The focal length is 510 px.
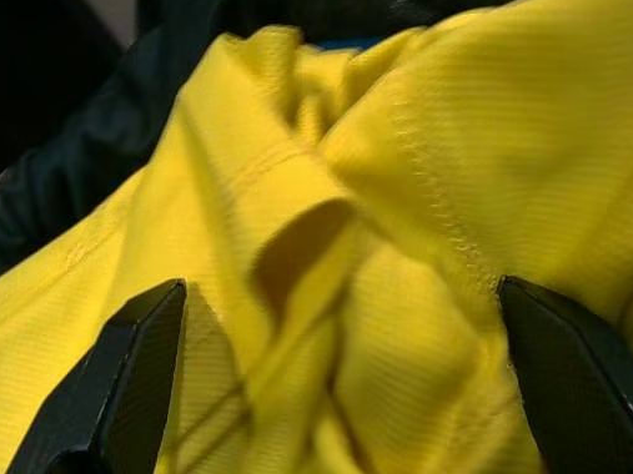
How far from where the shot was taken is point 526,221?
9.8 cm

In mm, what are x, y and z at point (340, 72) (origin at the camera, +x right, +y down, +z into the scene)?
(6, -42, 129)

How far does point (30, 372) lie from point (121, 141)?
0.405ft

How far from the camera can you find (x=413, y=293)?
94mm

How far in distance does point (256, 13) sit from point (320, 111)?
8.2cm

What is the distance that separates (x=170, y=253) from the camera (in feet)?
0.366

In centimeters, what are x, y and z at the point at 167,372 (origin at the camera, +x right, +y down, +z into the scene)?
(-2.9, 2.6, 9.6)

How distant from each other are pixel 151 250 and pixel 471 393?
0.243 ft

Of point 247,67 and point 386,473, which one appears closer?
point 386,473

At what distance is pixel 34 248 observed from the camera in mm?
202

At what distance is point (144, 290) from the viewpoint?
11.2cm

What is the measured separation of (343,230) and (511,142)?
1.35 inches

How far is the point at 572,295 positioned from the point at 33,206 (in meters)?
0.200

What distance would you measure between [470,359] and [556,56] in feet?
0.182

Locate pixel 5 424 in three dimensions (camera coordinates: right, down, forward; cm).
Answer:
(-6.5, 3.9, 10.2)

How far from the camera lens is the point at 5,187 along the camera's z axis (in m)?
0.204

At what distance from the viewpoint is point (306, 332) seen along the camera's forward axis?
0.095m

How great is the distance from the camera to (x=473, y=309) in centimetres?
9.9

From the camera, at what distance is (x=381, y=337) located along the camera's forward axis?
9.5cm

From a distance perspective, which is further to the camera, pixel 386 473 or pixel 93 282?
pixel 93 282
